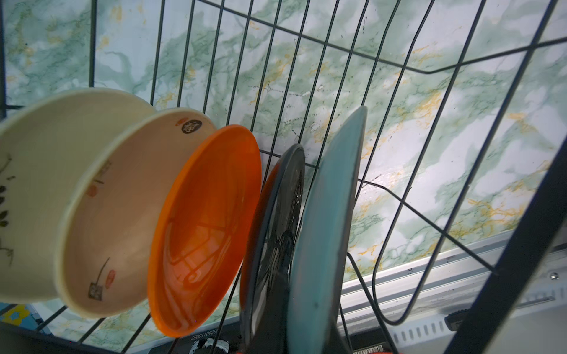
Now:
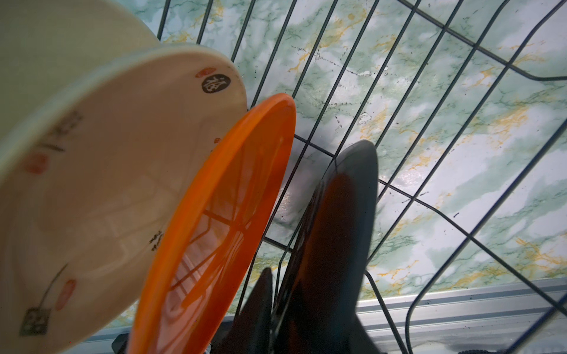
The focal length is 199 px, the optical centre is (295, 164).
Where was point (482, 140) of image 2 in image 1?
[412, 124]
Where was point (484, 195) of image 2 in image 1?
[428, 168]
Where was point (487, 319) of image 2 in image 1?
[467, 278]
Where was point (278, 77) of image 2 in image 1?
[242, 110]
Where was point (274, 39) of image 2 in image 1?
[233, 84]
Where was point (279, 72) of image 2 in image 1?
[243, 106]
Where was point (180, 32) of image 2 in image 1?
[167, 93]
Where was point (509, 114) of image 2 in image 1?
[427, 100]
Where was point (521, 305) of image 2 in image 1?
[493, 260]
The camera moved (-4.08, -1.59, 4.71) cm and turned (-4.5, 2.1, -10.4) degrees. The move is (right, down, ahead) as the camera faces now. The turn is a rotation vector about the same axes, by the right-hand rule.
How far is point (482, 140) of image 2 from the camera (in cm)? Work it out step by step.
Match in image 1: (412, 124)
Lens distortion: small
Corrected for the turn = (412, 124) rotated by (4.5, -2.1, 10.4) degrees = (411, 130)
Parallax in x = 411 - 482 = -71 px
Pixels from centre = 411 - 295 = 116 px
Depth = (focal length × move right - pixels from centre × move ahead) / parallax = (199 × (-4.08) - 116 × 4.71) / (-71) = (-811.92 - 546.36) / (-71) = -1358.28 / (-71) = 19.1 cm
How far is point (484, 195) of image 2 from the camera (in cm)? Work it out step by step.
Match in image 1: (428, 168)
Lens distortion: small
Corrected for the turn = (428, 168) rotated by (4.5, -2.1, 10.4) degrees = (416, 175)
Parallax in x = 416 - 484 = -68 px
Pixels from centre = 416 - 295 = 121 px
Depth = (focal length × move right - pixels from centre × move ahead) / parallax = (199 × (-4.08) - 121 × 4.71) / (-68) = (-811.92 - 569.91) / (-68) = -1381.83 / (-68) = 20.3 cm
